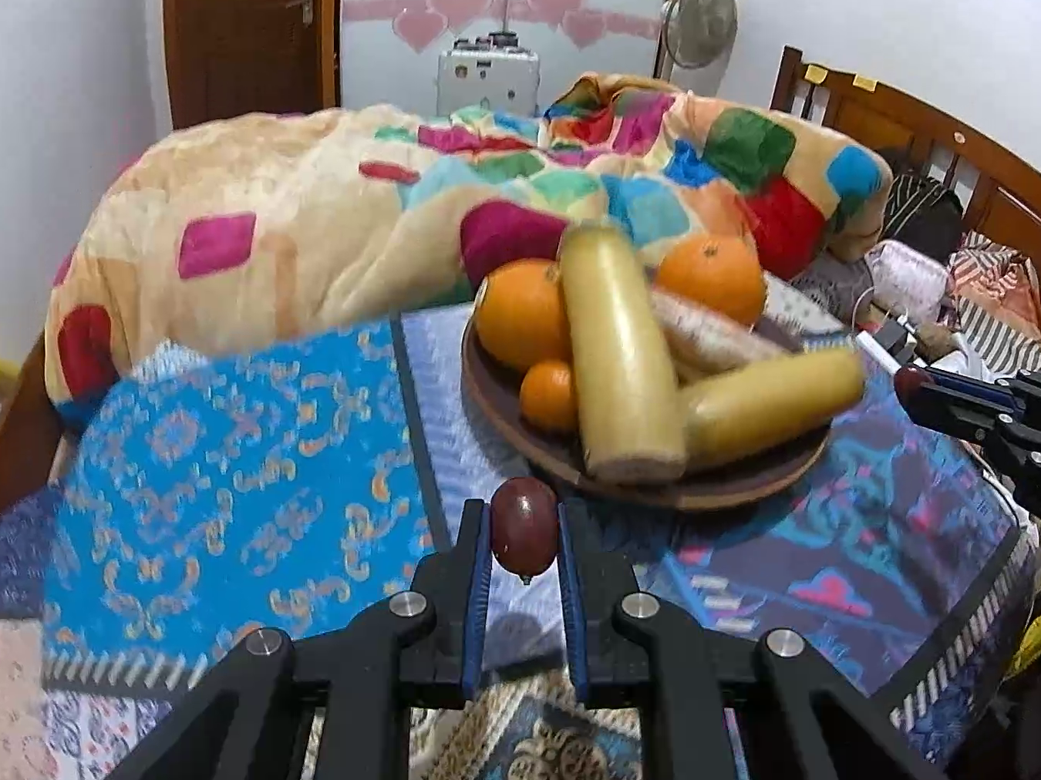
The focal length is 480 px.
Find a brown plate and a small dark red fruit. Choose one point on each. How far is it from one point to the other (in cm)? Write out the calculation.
Brown plate: pixel (493, 386), depth ~ 21.7 cm
Small dark red fruit: pixel (523, 504), depth ~ 11.6 cm
Gap in the image plane ~ 3.4 cm
Depth gap = 21.7 - 11.6 = 10.1 cm
Straight-line distance = sqrt(gap in the image plane**2 + depth gap**2) = sqrt(3.4**2 + 10.1**2) = 10.7 cm
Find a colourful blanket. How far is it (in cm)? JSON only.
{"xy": [248, 233], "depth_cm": 40.7}
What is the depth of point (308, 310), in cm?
39.5
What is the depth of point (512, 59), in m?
1.331
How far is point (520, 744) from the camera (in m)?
0.116
